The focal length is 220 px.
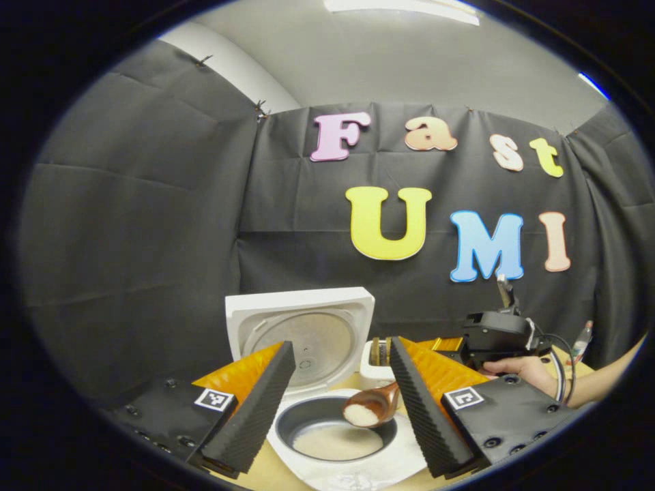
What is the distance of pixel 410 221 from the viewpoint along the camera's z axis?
0.825 metres

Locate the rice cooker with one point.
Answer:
[338,436]

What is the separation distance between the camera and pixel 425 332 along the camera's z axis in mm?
755

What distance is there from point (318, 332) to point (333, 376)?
0.488 ft

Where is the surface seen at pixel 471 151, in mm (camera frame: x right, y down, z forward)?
(677, -515, 772)

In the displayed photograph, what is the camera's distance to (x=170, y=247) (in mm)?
612

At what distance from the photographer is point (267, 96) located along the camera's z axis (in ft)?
5.790

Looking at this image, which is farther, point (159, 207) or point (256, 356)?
point (159, 207)

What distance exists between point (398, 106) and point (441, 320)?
1219mm

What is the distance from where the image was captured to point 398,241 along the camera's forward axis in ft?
2.720

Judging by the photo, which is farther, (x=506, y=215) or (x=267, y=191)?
(x=267, y=191)

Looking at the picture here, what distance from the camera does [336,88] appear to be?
204.0cm

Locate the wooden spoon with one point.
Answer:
(370, 410)

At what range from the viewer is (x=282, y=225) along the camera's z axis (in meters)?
0.930

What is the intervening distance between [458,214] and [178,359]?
1268mm

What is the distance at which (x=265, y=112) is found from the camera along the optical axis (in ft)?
3.638

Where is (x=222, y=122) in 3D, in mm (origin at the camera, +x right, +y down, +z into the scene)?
(-509, -666, 793)

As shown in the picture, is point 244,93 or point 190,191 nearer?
point 190,191

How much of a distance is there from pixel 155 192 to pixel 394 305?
39.39 inches
